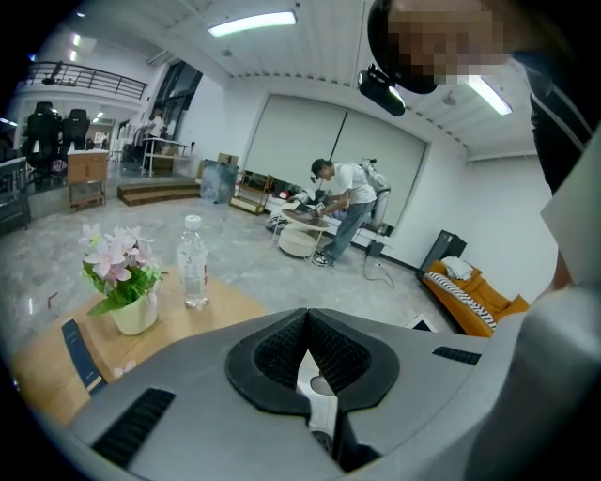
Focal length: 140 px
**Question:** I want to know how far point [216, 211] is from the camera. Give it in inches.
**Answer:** 83 in

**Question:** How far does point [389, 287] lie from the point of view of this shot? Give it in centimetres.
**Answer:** 168 cm

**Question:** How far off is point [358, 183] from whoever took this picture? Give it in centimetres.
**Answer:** 139 cm

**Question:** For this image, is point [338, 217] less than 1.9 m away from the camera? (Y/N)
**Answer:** N

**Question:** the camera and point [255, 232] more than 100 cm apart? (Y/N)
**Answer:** Y

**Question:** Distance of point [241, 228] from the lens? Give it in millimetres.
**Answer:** 1880 mm

